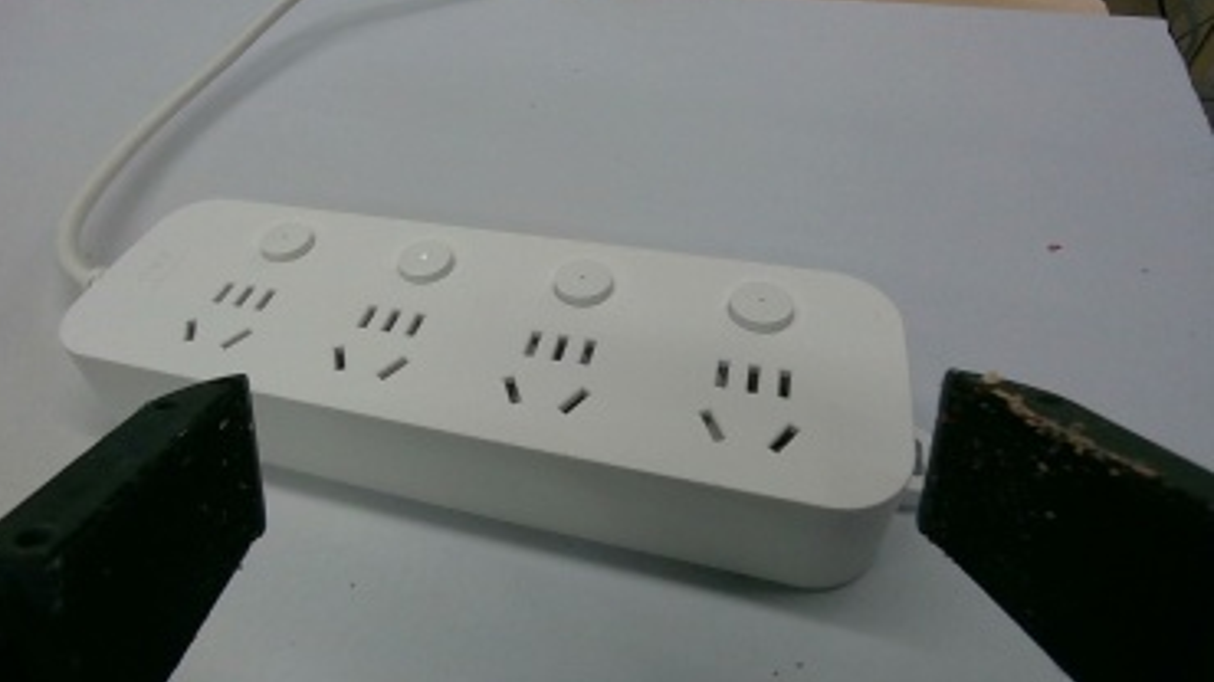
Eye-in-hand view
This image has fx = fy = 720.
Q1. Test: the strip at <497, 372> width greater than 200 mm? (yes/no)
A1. No.

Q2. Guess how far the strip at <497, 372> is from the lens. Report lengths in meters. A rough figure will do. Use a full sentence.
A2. The range from the camera to the strip at <497, 372> is 0.16 m.

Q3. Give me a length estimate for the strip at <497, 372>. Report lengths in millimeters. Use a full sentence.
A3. The maximum extent of the strip at <497, 372> is roughly 197 mm.

